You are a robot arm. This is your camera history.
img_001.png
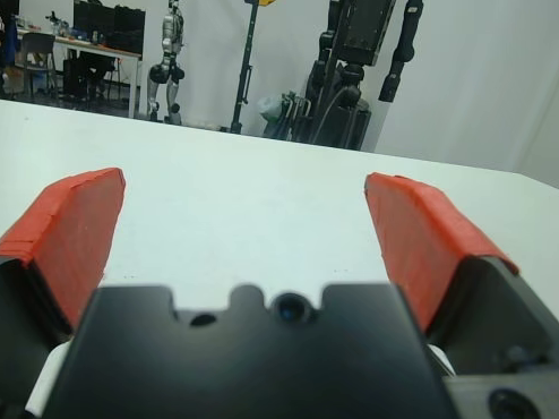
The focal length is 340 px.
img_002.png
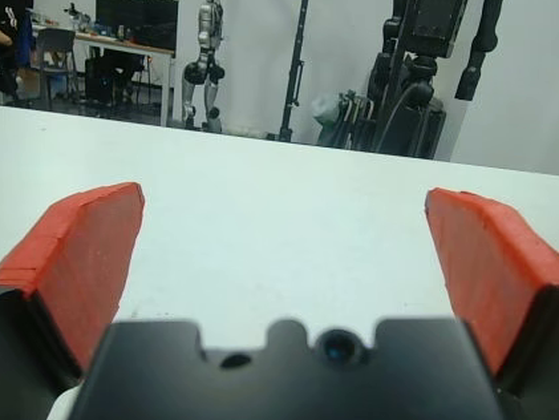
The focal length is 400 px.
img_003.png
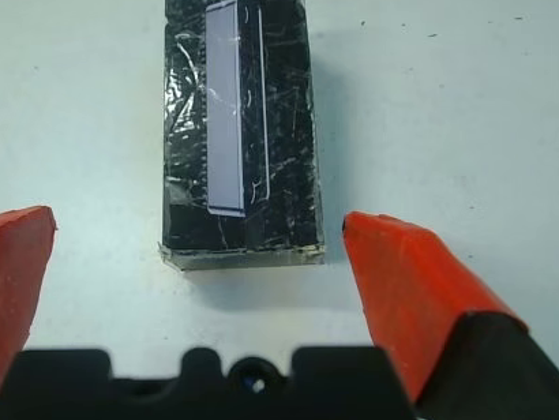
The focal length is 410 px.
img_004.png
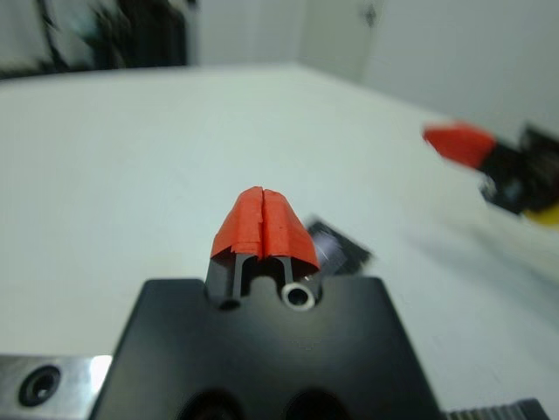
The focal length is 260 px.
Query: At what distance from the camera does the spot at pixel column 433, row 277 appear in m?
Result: Depth: 0.2 m.
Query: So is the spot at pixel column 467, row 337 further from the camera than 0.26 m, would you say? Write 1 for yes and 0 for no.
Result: 0
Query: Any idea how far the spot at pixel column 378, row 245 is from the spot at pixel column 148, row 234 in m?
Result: About 0.2 m.
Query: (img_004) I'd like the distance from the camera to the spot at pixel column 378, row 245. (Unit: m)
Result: The camera is 0.2 m from the spot at pixel column 378, row 245.
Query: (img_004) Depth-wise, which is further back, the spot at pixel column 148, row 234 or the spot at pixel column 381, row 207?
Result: I think the spot at pixel column 381, row 207.
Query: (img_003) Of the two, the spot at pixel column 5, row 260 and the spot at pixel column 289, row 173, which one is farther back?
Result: My answer is the spot at pixel column 289, row 173.
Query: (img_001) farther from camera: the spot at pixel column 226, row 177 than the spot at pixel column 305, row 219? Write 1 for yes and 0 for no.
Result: 1
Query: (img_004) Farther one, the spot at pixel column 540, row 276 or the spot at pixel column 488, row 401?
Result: Farther: the spot at pixel column 540, row 276
